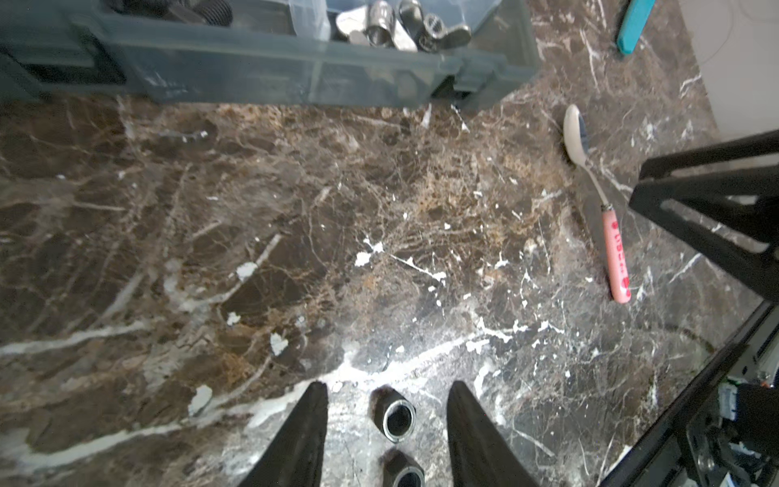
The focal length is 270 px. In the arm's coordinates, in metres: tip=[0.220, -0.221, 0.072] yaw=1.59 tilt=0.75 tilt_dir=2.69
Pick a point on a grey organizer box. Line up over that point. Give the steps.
Grey organizer box: at (77, 48)
Spot straight below the gripper: (337, 361)
Offset right in the picture ≈ -0.106 m
Offset up in the picture ≈ 0.114 m
Picture right, in the arm's axes = (cos(yaw), sin(yaw)) = (cos(1.59), sin(1.59)) = (-0.019, 1.000)
Picture up, in the arm's axes = (-sin(yaw), cos(yaw)) = (-1.000, -0.019)
Move = offset right × picture right + offset up × picture up = -0.106 × (-0.019, 1.000) + 0.114 × (-1.000, -0.019) = (-0.112, -0.108) m
Target = tip + move = (0.220, -0.221) + (-0.112, -0.108) = (0.108, -0.329) m
Length of the move = √((-0.112)² + (-0.108)²) = 0.156 m
Lined up already (within 0.02 m)? 0.156 ≥ 0.02, so no
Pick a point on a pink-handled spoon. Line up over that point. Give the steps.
Pink-handled spoon: at (574, 136)
Spot straight below the gripper: (337, 361)
Offset right in the picture ≈ 0.210 m
Offset up in the picture ≈ 0.166 m
Picture right, in the arm's axes = (cos(yaw), sin(yaw)) = (cos(1.59), sin(1.59)) = (-0.019, 1.000)
Picture up, in the arm's axes = (-sin(yaw), cos(yaw)) = (-1.000, -0.019)
Move = offset right × picture right + offset up × picture up = 0.210 × (-0.019, 1.000) + 0.166 × (-1.000, -0.019) = (-0.170, 0.207) m
Target = tip + move = (0.220, -0.221) + (-0.170, 0.207) = (0.050, -0.014) m
Length of the move = √((-0.170)² + 0.207²) = 0.268 m
Lined up already (within 0.02 m)? 0.268 ≥ 0.02, so no
